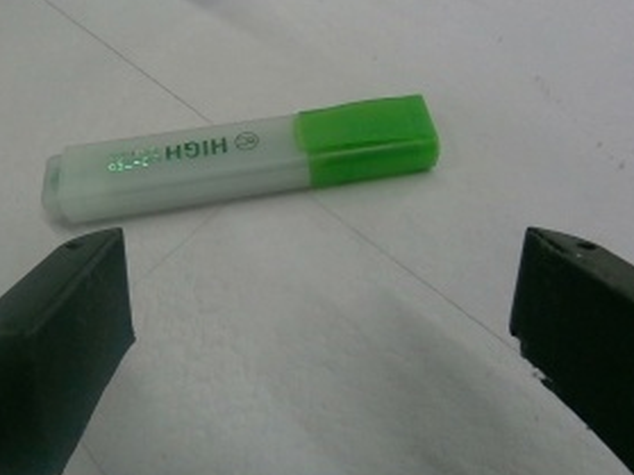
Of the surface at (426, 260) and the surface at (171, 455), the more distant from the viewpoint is the surface at (426, 260).
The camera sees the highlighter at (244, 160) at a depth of 14.7 cm.
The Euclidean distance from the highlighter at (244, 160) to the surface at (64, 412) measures 9.3 cm.
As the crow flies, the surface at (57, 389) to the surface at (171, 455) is 6.2 cm.
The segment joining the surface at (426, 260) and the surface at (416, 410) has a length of 4.2 cm.
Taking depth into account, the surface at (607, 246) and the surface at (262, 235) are 9.9 cm apart.
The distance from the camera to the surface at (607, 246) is 14.7 cm.
